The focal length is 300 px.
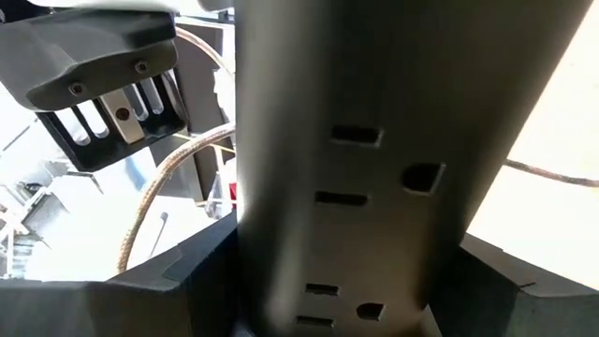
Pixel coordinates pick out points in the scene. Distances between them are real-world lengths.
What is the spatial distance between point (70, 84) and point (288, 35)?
116 mm

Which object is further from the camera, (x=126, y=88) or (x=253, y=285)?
(x=126, y=88)

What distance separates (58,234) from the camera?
9.969 ft

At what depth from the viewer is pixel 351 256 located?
0.065m

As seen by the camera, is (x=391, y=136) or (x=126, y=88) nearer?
(x=391, y=136)

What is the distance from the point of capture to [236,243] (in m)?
0.085

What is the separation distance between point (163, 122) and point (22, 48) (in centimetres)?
6.8

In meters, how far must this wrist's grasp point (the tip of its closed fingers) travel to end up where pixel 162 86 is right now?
0.120

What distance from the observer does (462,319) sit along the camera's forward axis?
74 millimetres

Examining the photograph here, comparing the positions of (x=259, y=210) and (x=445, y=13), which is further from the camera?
(x=259, y=210)

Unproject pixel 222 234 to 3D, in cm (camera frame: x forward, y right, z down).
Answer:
(8.1, -2.1, 1.7)

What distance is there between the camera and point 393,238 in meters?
0.062

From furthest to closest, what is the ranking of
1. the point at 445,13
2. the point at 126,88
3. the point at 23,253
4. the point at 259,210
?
the point at 23,253 → the point at 126,88 → the point at 259,210 → the point at 445,13

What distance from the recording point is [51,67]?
10.8 centimetres

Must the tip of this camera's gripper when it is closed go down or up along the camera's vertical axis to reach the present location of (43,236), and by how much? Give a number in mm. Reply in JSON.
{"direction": "down", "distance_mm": 628}

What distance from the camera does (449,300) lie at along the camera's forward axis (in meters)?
0.079

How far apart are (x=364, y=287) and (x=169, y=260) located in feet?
0.144

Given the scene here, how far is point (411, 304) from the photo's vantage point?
0.073m

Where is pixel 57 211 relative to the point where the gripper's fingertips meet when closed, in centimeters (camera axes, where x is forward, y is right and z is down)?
(292.2, -248.3, 37.9)

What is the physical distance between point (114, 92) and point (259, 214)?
0.390 ft

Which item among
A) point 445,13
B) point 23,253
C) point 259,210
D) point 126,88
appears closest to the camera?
point 445,13

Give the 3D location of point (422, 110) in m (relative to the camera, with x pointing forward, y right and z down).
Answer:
(0.048, 0.019, -0.010)

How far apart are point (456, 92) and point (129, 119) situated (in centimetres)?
15.5

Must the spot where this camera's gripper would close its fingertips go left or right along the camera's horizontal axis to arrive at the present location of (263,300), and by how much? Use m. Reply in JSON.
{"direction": "left", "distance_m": 0.020}

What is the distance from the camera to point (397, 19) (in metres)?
0.041

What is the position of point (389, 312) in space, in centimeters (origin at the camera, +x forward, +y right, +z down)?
(7.4, 2.2, 3.5)

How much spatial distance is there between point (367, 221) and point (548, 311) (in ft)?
0.110
